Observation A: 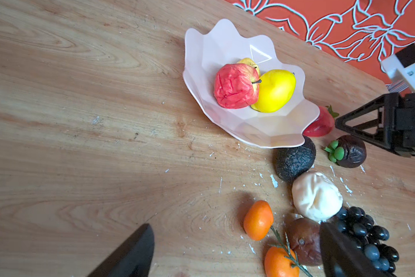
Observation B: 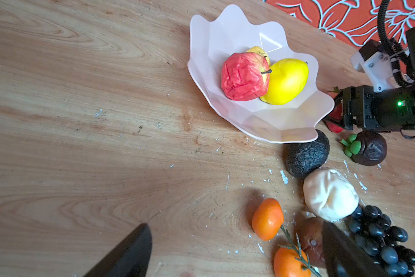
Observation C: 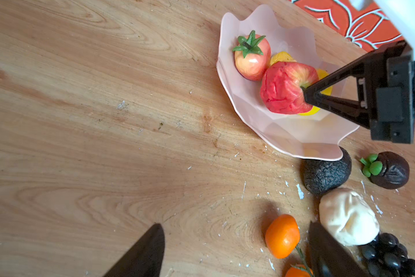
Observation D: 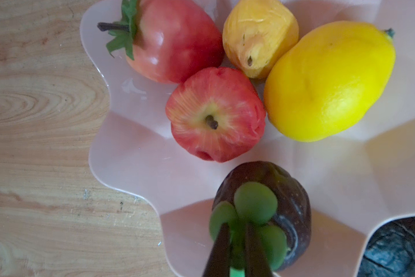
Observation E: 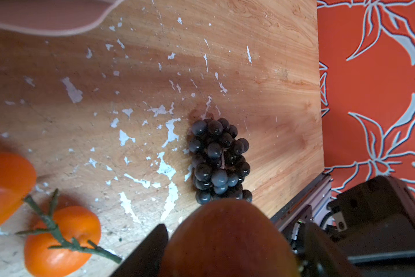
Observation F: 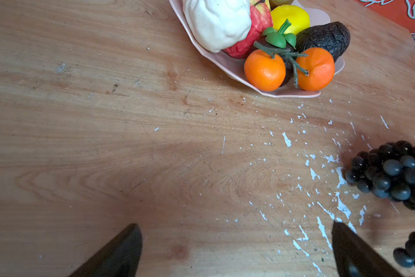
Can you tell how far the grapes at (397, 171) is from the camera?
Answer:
Maybe 23.1 cm.
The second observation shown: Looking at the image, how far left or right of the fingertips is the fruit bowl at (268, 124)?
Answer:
Estimate: 5.5 cm right.
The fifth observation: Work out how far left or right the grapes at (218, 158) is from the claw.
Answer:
1.9 cm left or so.
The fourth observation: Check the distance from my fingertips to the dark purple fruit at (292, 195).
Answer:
Roughly 3.7 cm.
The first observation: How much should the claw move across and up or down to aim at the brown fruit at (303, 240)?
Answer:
8.6 cm right and 14.1 cm down to line up with the brown fruit at (303, 240).
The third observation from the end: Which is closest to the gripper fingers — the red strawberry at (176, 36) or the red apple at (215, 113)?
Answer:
It's the red apple that's closer.
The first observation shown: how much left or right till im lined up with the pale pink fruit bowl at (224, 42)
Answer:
My estimate is 1.8 cm left.
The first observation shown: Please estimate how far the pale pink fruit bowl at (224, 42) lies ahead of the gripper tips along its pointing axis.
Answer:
Estimated 33.5 cm.
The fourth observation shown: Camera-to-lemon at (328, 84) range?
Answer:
About 10.8 cm.
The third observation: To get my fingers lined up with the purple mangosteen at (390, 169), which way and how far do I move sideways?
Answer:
It comes to 26.3 cm right.
